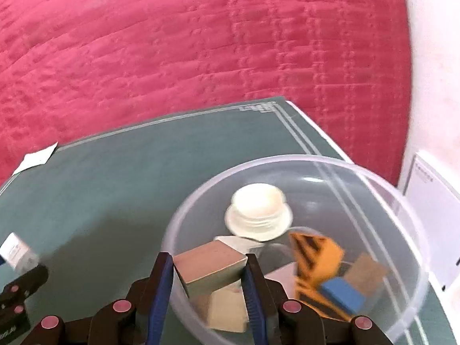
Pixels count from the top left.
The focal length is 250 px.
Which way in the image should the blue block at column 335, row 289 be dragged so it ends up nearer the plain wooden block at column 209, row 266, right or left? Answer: left
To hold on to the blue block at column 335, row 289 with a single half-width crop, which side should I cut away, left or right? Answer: left
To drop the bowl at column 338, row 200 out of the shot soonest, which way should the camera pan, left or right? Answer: left
